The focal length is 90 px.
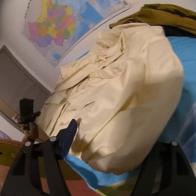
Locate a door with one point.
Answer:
(9, 78)

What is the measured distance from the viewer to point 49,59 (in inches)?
31.96

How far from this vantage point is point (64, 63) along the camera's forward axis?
790mm

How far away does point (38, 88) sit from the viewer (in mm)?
1359

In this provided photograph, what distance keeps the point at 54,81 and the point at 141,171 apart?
1.355m

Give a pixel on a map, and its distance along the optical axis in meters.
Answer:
(54, 26), 0.457 meters

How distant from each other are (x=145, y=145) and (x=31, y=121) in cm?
42.6

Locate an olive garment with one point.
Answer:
(175, 13)

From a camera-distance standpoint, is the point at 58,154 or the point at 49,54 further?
the point at 49,54

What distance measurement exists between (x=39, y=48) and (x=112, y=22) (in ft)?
2.575

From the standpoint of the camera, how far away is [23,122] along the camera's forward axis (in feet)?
0.965

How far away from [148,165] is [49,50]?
0.945 meters

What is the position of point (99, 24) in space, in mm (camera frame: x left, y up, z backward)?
(-3, 389, -376)

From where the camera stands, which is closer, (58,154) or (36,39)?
(58,154)

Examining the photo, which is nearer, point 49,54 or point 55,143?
point 55,143

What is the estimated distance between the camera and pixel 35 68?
3.752 feet

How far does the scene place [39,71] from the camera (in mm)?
1169

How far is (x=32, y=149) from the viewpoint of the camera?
0.057m

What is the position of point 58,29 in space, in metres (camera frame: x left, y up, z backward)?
(0.279, 0.476, -0.470)

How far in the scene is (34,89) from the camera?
4.278ft
